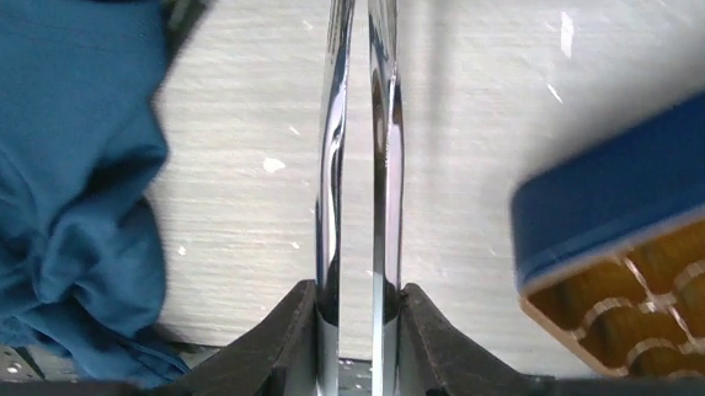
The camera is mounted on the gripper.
Centering the tool tip on the dark blue cloth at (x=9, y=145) calls for a sideways translation of 0.17 meters to the left.
In the gripper's forward direction, the gap from the tips to the dark blue cloth measures 0.11 meters.
